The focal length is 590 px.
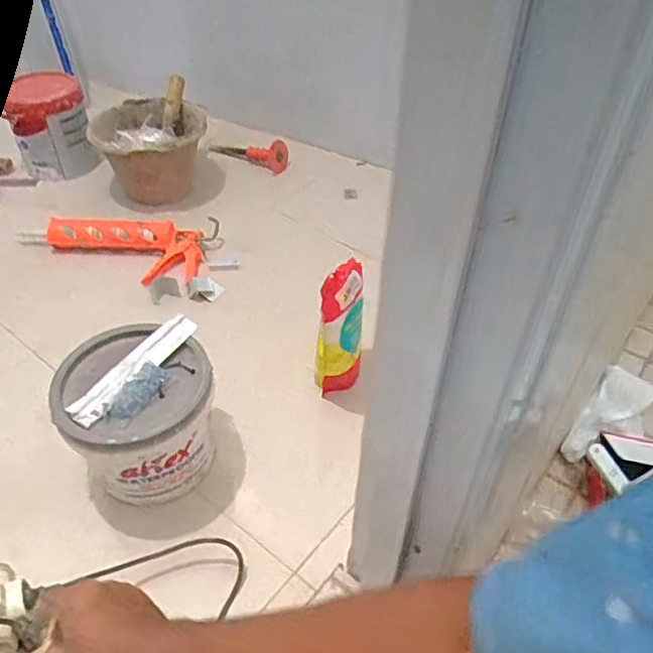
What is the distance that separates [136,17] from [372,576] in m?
1.440

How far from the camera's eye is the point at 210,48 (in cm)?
143.9

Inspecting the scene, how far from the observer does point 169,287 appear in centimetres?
110.9

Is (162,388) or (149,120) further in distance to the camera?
(149,120)

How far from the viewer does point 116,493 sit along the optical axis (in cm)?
80.9

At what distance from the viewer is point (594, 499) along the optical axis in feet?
2.704

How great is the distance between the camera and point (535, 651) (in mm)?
275

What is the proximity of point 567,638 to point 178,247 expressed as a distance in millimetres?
1042

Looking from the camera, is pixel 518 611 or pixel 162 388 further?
pixel 162 388

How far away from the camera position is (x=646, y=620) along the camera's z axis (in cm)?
22.9

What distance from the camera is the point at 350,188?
137.2 centimetres

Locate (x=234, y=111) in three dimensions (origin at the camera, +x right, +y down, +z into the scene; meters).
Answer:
(-0.252, -0.588, 1.609)

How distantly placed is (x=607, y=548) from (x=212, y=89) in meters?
1.559

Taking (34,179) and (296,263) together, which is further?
(34,179)

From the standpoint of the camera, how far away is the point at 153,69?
1.612 metres

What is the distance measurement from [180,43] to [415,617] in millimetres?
1479

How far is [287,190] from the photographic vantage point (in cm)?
132.7

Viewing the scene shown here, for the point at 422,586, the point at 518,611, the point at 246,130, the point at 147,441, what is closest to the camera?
the point at 518,611

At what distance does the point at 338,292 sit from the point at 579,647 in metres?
0.622

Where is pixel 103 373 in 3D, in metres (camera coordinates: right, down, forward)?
(-0.286, 0.060, 0.756)

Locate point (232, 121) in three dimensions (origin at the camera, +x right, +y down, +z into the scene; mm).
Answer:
(-265, -576, 1654)

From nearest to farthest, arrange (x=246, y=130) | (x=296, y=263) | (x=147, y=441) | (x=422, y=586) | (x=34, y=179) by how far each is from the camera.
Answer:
(x=422, y=586)
(x=147, y=441)
(x=296, y=263)
(x=34, y=179)
(x=246, y=130)

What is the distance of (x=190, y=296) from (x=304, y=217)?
337 millimetres
